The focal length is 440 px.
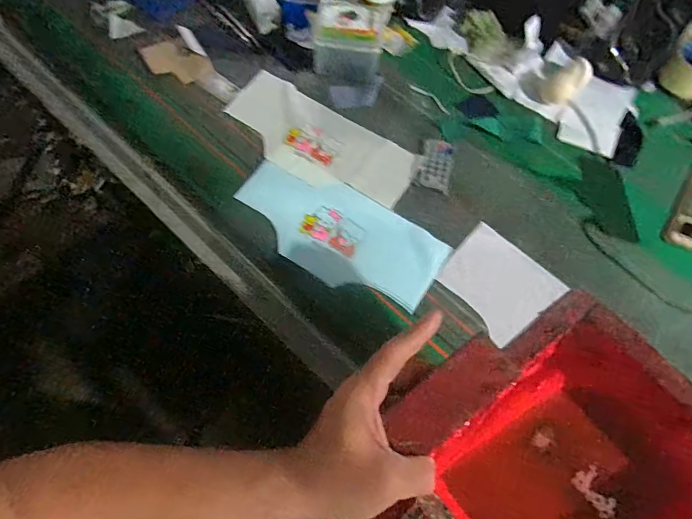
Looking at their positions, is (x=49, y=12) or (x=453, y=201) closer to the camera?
(x=453, y=201)

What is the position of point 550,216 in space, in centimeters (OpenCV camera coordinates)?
(28.9, -6.1, 64.1)

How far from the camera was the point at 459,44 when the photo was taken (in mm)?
755

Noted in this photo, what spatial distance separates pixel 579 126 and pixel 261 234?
51.9 centimetres

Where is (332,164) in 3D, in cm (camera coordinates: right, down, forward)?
(-2.1, -13.8, 64.2)

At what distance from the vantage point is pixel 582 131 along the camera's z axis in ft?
2.30

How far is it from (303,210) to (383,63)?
30.5cm

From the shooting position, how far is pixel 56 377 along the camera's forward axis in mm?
783

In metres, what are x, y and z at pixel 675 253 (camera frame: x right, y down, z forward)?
(0.429, -0.008, 0.595)

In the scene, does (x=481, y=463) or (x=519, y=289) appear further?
(x=519, y=289)

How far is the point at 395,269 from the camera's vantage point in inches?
22.84

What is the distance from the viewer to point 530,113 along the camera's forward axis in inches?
27.80

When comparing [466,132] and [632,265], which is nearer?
[632,265]

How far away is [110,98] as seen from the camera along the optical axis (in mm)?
649

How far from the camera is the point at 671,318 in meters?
0.58

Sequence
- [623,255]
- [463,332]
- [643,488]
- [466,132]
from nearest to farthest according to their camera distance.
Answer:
[643,488], [463,332], [623,255], [466,132]

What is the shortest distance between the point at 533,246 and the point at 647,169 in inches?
9.47

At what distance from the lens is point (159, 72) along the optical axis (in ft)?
2.24

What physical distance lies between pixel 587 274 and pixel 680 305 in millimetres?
108

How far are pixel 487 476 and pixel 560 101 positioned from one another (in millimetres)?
595

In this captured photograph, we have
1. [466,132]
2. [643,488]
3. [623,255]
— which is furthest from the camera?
[466,132]

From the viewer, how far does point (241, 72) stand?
72.6 centimetres

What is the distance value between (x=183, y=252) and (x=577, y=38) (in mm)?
796
